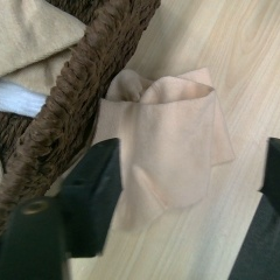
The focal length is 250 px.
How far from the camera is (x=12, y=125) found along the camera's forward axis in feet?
0.607

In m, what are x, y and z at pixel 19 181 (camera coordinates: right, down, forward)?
(-0.039, 0.013, 0.087)

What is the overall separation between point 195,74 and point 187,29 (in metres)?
0.047

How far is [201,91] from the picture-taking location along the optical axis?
0.194 metres

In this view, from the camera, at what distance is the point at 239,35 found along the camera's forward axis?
0.221m

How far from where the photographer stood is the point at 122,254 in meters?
0.195

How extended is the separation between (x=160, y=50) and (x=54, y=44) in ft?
0.276

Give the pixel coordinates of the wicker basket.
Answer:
[66, 117]

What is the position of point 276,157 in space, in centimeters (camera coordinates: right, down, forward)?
(5.0, 0.7, 8.6)

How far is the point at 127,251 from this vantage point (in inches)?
7.72

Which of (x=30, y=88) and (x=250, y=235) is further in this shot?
(x=250, y=235)

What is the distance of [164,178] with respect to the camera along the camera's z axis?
0.668 ft

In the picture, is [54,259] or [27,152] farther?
[27,152]

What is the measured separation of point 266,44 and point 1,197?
239 millimetres

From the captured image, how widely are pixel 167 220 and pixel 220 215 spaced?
0.046m

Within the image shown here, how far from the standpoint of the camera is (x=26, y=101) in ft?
0.579

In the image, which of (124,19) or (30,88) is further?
(30,88)

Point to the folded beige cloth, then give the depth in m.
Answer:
(166, 154), 0.205 m

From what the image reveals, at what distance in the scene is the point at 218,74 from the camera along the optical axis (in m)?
0.216
